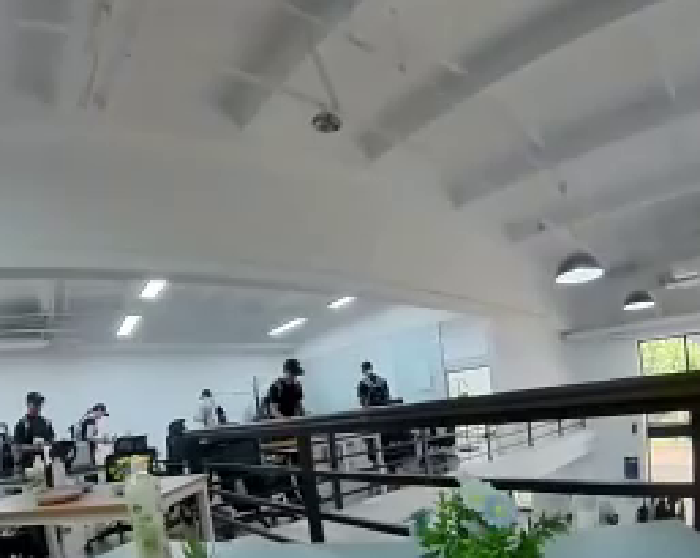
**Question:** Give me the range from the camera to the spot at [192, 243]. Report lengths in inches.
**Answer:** 138.6 inches

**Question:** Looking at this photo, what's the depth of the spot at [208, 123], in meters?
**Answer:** 3.642 meters

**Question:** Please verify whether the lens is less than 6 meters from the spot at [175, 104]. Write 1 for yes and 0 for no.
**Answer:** 1

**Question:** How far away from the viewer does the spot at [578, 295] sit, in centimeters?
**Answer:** 584.9 centimeters

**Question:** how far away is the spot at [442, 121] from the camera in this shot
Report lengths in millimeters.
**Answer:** 4147 millimeters

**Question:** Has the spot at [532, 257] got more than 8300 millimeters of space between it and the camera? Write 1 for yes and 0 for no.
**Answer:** 0

